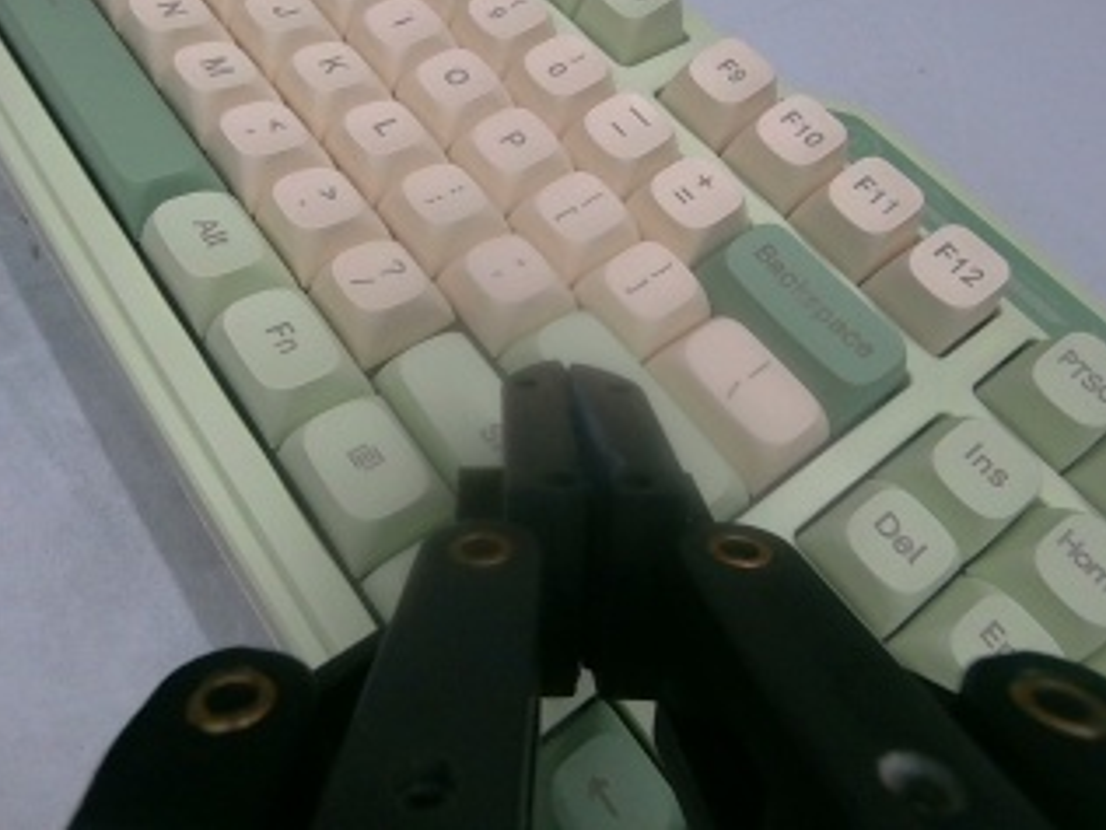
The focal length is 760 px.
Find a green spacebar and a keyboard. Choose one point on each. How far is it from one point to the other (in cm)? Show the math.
Green spacebar: at (141, 155), depth: about 12.8 cm
Keyboard: at (383, 194), depth: about 13.3 cm
Offset in the image plane: about 4.0 cm
Depth offset = 13.3 - 12.8 = 0.5 cm
Distance = sqrt(offset in the image plane^2 + depth offset^2) = sqrt(4.0^2 + 0.5^2) = 4.0 cm
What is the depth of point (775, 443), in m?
0.114
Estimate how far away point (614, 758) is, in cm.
8.5
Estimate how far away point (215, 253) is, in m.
0.119
